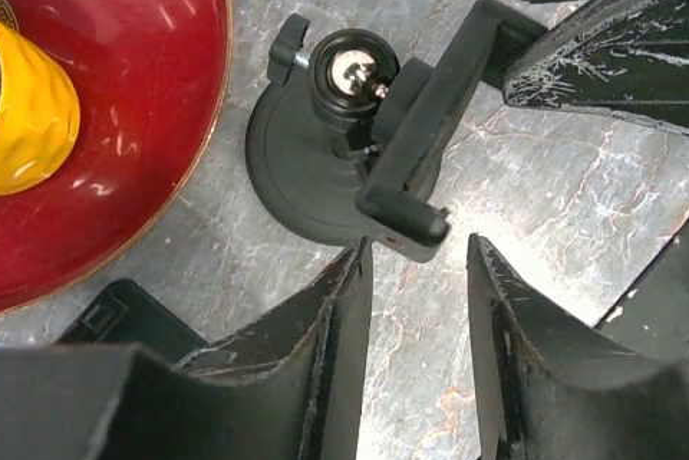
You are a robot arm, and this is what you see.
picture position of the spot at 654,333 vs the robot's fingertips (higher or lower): Lower
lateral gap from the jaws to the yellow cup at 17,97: Left: 0.170 m
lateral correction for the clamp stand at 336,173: Left: 0.048 m
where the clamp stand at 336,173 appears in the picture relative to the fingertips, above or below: Above
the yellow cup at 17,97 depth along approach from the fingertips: 0.097 m
